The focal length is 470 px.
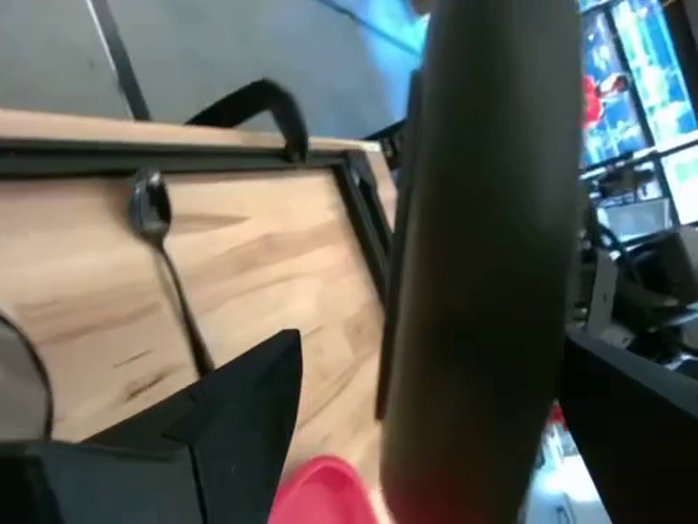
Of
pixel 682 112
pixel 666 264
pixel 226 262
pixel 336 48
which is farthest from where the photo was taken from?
pixel 682 112

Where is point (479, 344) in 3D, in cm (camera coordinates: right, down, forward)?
(2.4, 1.5, 8.5)

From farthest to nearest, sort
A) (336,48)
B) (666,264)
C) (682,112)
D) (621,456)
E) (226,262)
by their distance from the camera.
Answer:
(682,112) > (336,48) > (226,262) > (666,264) > (621,456)

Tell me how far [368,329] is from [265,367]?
0.513m

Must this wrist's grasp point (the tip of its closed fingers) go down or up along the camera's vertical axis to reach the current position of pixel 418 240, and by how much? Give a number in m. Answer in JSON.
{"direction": "up", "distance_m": 0.024}

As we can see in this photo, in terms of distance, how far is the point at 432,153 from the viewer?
84 millimetres

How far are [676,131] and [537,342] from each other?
4.926m

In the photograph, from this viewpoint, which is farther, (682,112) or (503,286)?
(682,112)

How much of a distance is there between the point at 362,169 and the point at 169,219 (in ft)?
1.133

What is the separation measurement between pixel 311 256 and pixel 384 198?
25.2 centimetres

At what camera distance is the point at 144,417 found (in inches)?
2.63

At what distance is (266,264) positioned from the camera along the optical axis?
0.466 m

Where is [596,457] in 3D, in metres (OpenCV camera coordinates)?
(0.046, 0.036, 0.083)

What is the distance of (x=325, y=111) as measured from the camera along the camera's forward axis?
2.538 m

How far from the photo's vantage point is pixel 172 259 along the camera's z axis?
0.375 metres

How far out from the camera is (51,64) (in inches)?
51.98

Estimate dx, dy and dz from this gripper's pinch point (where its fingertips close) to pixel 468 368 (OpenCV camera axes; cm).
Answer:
(0.4, 0.0, -2.2)

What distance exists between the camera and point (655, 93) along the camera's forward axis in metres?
3.923

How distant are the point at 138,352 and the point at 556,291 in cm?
31.0

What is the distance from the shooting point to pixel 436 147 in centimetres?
8.3

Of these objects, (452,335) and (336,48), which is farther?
(336,48)

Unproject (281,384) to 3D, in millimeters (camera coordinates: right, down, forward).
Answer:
(-13, 23, 90)

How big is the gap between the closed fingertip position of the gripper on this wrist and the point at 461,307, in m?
0.027

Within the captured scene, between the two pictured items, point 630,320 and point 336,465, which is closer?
point 630,320

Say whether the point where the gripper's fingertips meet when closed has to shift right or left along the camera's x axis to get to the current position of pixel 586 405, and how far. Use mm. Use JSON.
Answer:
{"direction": "right", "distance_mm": 27}

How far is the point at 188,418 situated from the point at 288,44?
8.711 ft

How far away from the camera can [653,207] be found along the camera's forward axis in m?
2.729
